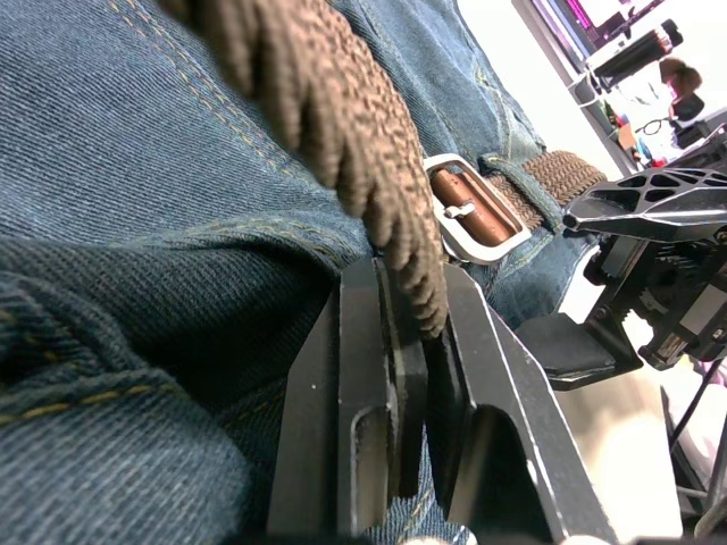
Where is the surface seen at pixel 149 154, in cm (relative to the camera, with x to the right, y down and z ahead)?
(-4.4, -2.4, 9.1)

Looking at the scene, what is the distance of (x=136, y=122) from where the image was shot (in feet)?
0.30

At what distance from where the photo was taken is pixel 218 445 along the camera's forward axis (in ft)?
0.21

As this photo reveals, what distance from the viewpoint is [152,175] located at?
9.0 centimetres

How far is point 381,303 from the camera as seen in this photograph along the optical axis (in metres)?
0.07

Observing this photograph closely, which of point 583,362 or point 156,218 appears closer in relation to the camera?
point 156,218

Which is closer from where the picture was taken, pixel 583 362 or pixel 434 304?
pixel 434 304

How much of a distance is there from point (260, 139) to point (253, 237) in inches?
1.68

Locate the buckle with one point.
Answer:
(468,207)

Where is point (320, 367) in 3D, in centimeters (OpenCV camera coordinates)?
(-0.6, 1.4, 6.3)

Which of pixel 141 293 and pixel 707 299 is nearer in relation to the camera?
pixel 141 293

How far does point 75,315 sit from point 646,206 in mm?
153

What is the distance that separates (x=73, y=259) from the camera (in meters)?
0.06

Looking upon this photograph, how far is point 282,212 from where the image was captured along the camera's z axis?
106 mm

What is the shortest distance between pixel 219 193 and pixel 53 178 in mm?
32

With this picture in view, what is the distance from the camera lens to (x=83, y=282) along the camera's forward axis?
0.06 m

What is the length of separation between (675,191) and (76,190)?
16.5 centimetres

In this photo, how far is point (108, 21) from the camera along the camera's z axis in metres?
0.10
